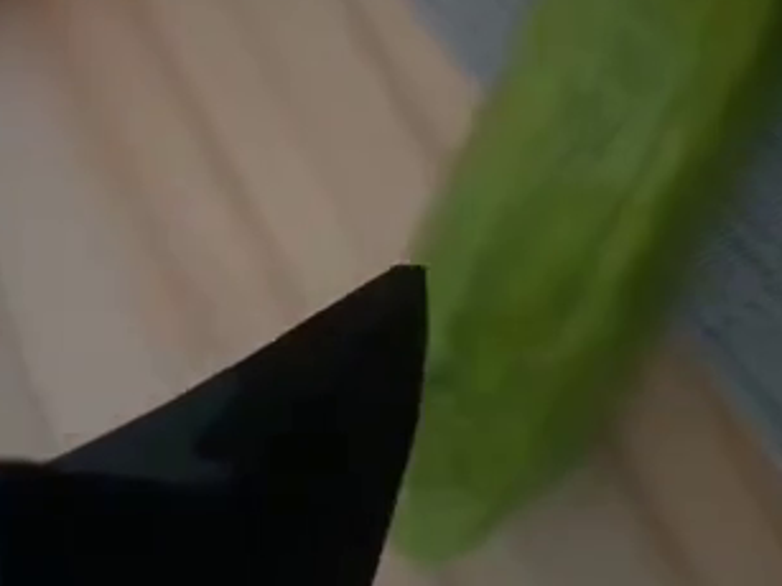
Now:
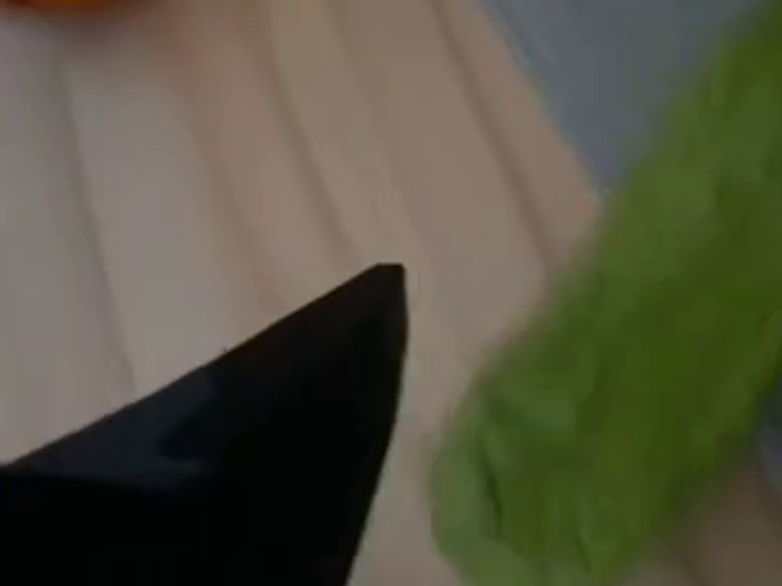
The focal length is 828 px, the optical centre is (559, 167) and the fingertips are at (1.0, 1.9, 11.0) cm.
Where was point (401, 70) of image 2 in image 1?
[288, 20]
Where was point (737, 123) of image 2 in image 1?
[586, 36]
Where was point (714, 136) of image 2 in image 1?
[563, 48]
